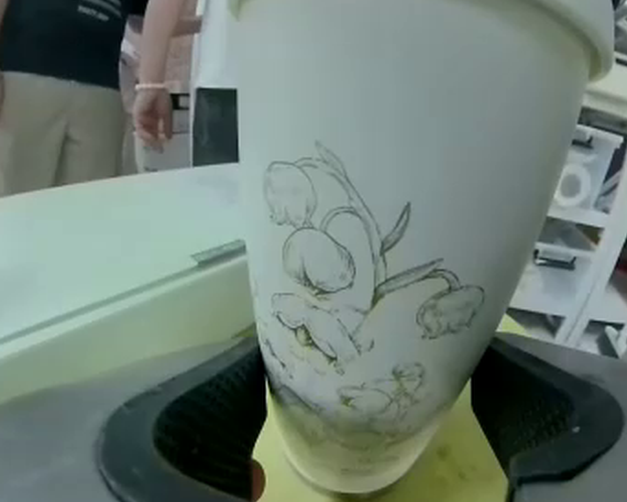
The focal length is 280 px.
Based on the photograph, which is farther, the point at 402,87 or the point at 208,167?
the point at 208,167

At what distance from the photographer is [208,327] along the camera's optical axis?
18.1cm

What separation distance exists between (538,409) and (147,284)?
7.05 inches

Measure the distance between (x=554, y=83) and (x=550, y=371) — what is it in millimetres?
75

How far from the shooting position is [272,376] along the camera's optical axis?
101 mm

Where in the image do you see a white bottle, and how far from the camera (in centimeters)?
[393, 195], 4.6 centimeters

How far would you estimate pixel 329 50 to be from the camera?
3.8cm

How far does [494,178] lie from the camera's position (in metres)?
0.042

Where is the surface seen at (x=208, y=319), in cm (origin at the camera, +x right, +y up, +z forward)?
(-6.8, -4.5, 17.8)

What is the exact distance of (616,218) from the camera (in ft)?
2.317

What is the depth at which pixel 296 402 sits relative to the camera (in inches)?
3.76

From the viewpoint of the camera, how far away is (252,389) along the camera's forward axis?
101 mm

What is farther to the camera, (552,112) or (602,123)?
(602,123)

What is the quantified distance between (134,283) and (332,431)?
12.5 centimetres

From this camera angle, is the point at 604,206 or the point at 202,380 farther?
the point at 604,206

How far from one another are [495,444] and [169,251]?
0.659ft

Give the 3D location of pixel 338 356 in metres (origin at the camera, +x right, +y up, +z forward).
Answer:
(0.006, -0.028, 0.072)

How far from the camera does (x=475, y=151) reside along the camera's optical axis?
3.9cm
